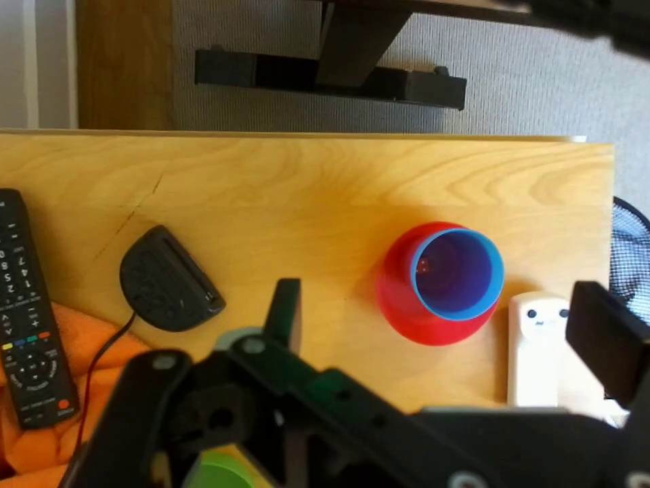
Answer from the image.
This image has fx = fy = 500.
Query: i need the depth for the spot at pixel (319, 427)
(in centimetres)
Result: 8.7
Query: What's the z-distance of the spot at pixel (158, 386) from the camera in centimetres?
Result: 10.0
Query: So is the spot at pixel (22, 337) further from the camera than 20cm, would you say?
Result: Yes
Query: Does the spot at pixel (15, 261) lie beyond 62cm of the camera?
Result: No
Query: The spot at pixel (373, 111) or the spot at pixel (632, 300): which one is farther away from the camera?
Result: spot at pixel (373, 111)
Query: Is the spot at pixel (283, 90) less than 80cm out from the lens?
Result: No
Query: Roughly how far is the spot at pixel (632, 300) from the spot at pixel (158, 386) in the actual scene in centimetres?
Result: 99.1
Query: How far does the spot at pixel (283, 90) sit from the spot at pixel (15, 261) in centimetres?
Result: 83.4
